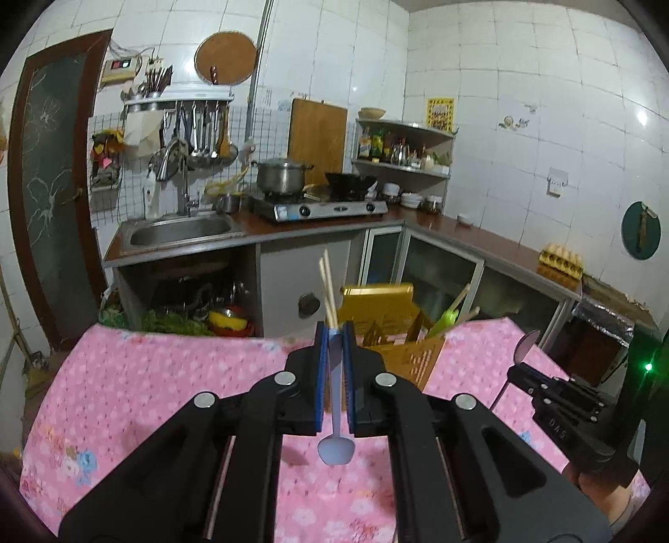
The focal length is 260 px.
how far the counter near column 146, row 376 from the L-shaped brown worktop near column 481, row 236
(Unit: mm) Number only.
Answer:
1645
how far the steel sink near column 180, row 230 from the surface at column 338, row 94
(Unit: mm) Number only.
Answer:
1333
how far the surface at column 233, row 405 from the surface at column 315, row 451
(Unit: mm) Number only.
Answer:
270
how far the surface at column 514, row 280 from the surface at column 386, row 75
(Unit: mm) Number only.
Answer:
1779
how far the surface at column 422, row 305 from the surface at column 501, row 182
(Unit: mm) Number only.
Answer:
995
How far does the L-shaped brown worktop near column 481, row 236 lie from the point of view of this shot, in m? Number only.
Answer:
1.381
